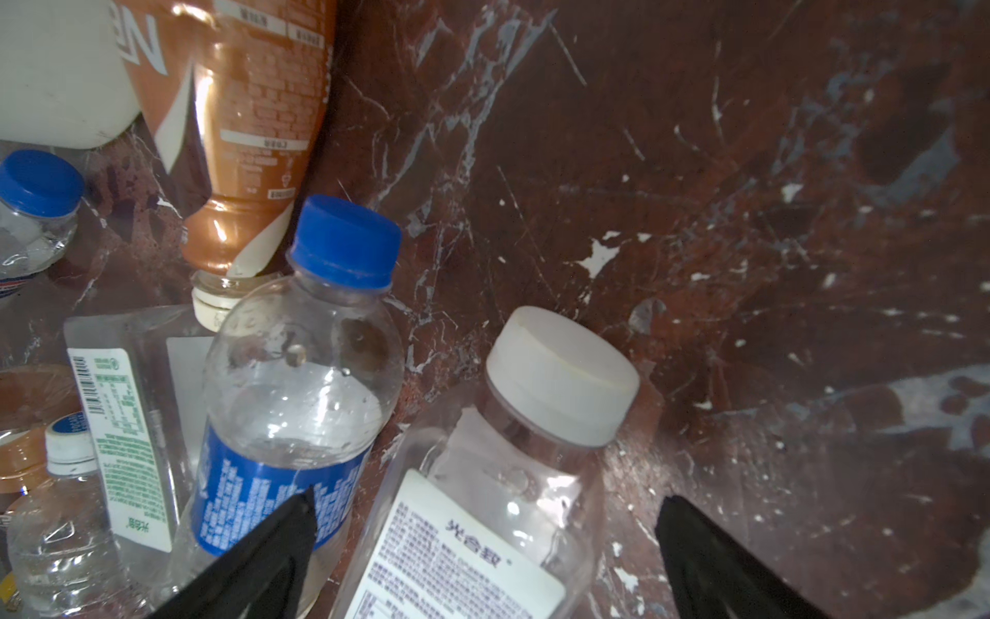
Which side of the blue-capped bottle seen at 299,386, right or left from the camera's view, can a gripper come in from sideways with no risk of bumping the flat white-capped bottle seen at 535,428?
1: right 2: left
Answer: 2
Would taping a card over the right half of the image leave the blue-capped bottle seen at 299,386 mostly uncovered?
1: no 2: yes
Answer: 2
